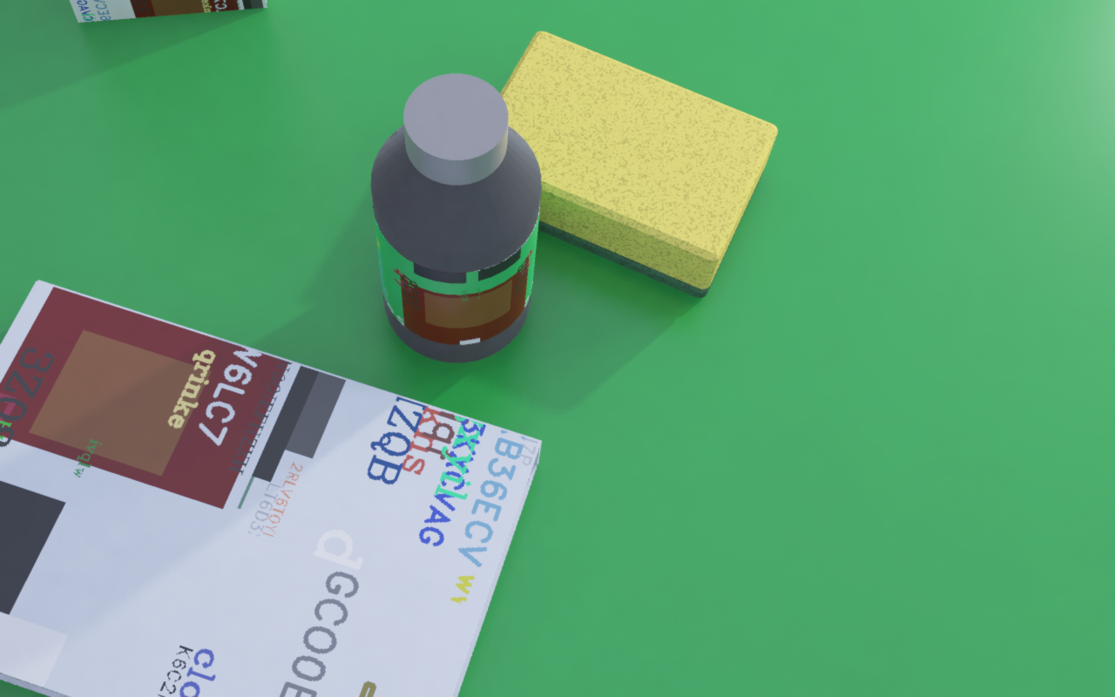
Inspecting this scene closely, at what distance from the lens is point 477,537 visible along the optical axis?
16.89 inches

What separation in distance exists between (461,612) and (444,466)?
0.158 ft

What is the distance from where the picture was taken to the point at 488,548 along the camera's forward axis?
0.43 metres

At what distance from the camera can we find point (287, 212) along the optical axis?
1.636 ft

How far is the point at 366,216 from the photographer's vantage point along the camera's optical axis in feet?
1.64

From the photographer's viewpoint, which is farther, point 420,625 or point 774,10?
point 774,10

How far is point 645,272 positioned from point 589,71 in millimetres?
76

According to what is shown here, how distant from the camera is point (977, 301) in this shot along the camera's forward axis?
1.644 ft

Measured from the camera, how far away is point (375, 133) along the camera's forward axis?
0.52 metres

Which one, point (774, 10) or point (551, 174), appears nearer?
point (551, 174)

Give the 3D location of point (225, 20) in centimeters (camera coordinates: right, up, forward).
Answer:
(-13.1, 12.9, 53.4)

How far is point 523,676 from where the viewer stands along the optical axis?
431 mm

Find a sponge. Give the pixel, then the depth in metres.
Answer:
[635,161], 0.481 metres

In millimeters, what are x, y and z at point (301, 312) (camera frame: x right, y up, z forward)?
(-91, 13, 482)

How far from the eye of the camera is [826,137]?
529 millimetres

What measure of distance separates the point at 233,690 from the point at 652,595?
13.6 centimetres

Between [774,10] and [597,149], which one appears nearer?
[597,149]

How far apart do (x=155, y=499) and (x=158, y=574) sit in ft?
0.08
